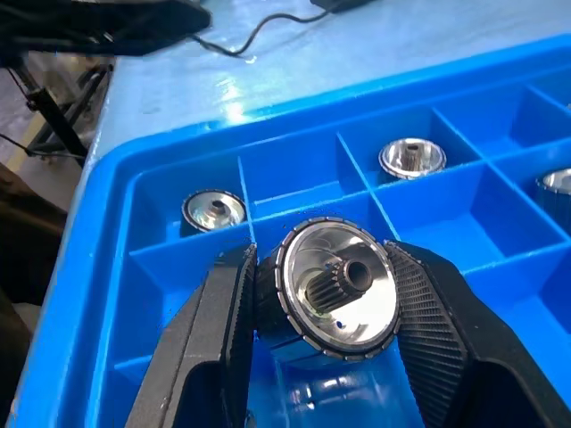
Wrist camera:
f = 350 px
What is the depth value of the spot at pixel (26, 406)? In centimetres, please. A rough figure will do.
Around 9 centimetres.
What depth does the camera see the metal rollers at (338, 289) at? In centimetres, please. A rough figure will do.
It's 8 centimetres away.
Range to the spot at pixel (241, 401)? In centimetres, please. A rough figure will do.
Estimated at 7 centimetres.
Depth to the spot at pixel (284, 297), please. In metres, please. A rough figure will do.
Roughly 0.08 metres from the viewpoint.
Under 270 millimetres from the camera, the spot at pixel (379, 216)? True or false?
true
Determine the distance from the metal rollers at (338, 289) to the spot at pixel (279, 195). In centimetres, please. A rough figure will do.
My estimate is 12 centimetres.
